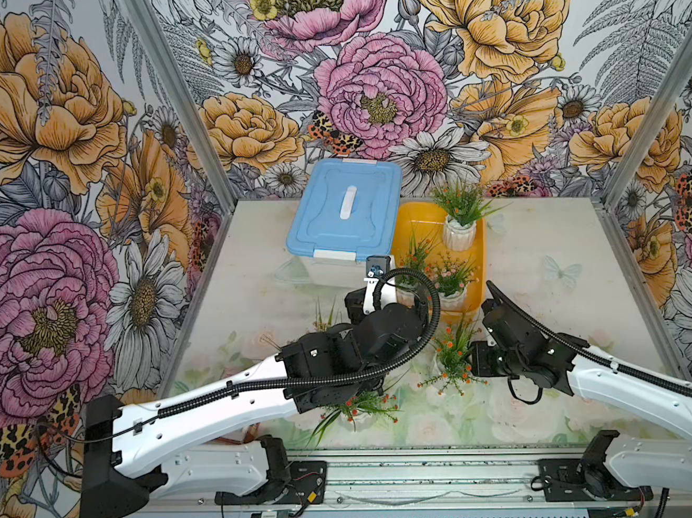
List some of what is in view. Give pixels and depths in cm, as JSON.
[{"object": "blue lid storage box", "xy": [347, 210], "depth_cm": 96.8}]
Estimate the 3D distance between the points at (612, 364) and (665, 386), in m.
0.062
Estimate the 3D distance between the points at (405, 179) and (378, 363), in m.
0.808
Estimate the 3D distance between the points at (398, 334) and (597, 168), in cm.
98.5
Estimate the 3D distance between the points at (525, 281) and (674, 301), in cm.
36.0
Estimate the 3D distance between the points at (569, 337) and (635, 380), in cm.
11.7
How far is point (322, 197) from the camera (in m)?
1.001
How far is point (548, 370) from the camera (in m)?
0.601
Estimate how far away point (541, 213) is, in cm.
123.5
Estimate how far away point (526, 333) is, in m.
0.656
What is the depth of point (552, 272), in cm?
106.8
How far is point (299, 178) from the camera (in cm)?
123.3
